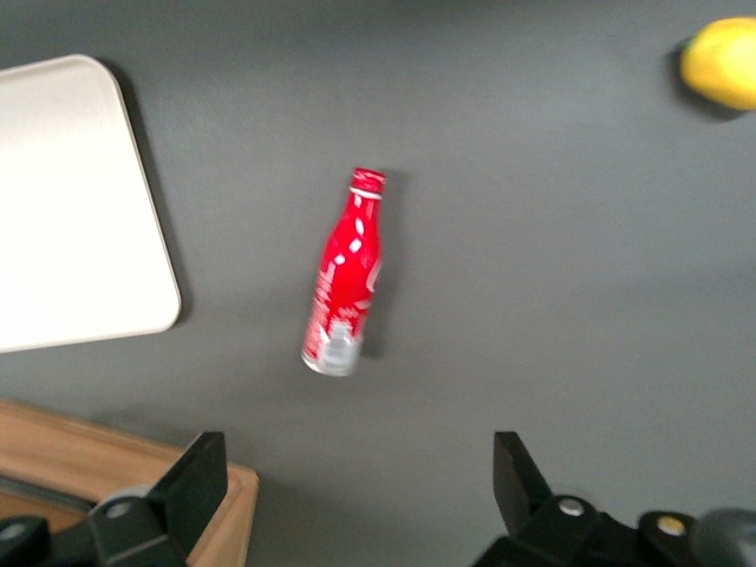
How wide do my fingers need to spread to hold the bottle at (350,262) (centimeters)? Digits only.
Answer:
4.9
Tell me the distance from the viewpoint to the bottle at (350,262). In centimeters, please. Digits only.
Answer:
38.2
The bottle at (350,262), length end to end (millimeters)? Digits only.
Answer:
183
